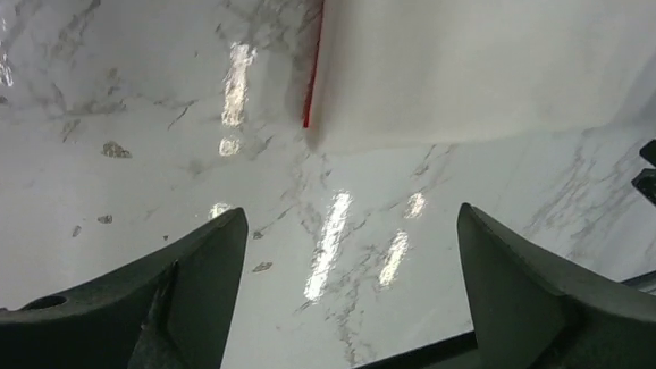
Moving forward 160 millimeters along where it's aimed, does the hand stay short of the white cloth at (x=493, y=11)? No
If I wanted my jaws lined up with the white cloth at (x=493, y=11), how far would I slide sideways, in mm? Right: 62 millimeters
